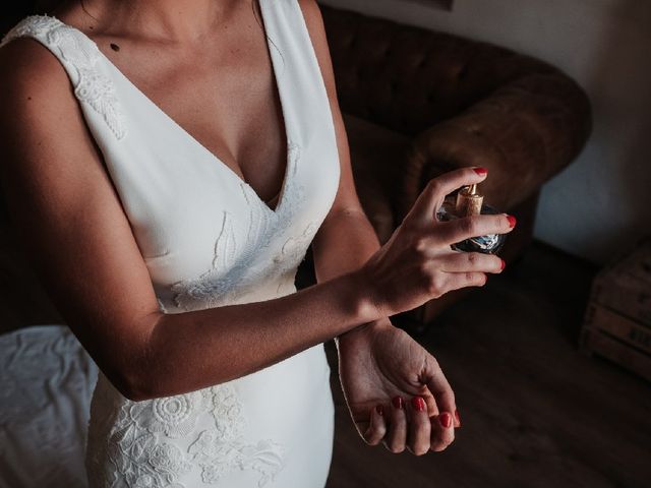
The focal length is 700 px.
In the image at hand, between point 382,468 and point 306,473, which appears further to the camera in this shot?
point 382,468

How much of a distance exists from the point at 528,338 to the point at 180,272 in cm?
202

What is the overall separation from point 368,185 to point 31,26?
1.88 m

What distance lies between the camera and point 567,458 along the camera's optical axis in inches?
86.6

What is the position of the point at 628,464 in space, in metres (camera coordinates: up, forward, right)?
(-0.68, 2.18, 0.94)

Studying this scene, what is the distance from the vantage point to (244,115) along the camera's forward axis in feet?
3.64

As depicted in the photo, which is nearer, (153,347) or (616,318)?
(153,347)

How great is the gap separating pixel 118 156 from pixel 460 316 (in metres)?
2.15

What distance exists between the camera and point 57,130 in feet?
2.62

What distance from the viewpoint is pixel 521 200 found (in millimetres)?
2512

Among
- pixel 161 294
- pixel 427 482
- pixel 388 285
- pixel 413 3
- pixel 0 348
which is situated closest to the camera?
pixel 388 285

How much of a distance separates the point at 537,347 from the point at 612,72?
1.12 meters

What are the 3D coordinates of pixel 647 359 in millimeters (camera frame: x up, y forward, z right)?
(-403, 2451, 1125)

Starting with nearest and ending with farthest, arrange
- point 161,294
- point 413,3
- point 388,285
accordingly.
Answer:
point 388,285 → point 161,294 → point 413,3

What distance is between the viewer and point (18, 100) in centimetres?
78

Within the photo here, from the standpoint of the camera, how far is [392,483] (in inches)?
83.3

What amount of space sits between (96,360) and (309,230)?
0.39m

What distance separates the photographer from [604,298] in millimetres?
2469

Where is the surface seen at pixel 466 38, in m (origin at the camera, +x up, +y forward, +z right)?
(0.92, 3.13, 0.63)

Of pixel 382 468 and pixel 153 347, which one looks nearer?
pixel 153 347

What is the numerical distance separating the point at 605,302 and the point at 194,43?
190cm

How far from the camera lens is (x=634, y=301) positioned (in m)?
2.40

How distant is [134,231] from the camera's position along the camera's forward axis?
3.01 ft
